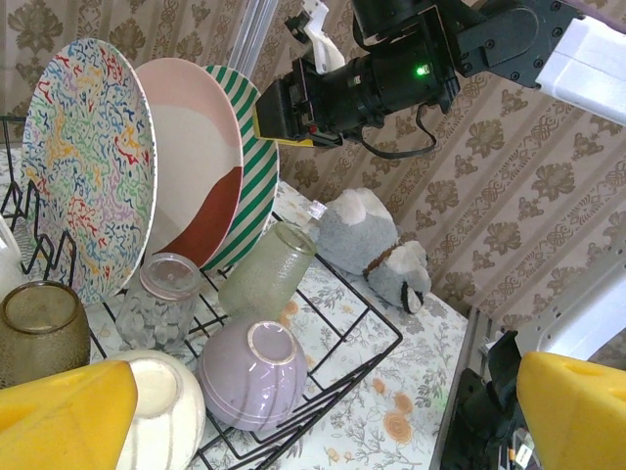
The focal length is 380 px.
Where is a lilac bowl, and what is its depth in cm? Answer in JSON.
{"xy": [252, 362], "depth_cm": 34.8}
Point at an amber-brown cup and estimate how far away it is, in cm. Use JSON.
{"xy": [44, 327], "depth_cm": 26.9}
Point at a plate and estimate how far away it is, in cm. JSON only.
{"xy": [90, 147], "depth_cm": 36.5}
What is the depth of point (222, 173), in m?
0.389
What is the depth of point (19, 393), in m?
0.075
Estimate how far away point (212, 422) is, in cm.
35.6
